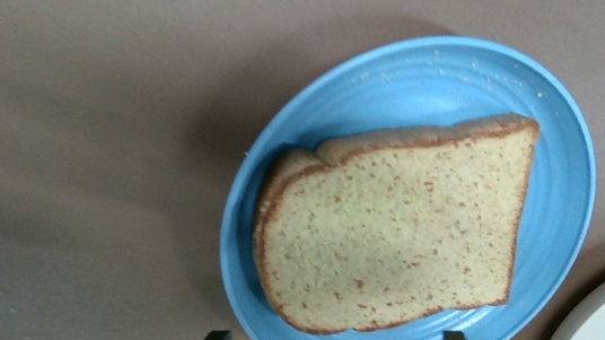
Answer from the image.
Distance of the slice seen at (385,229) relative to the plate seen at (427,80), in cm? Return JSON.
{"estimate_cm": 7.3}
